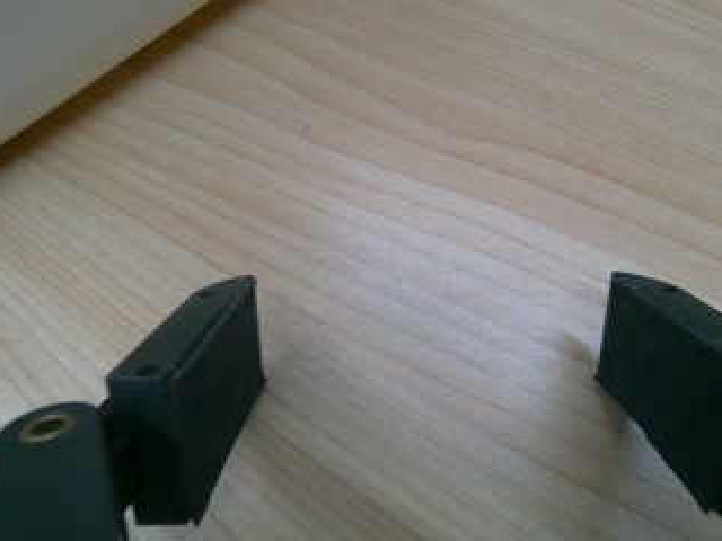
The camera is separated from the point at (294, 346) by 11.4 centimeters.
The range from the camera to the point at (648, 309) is 7.6 centimeters.
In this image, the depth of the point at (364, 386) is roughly 10.8 centimeters.
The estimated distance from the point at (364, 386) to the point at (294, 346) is 1.9 centimeters.
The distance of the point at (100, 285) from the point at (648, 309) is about 12.1 centimeters.
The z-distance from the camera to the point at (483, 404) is 10.5 centimeters.
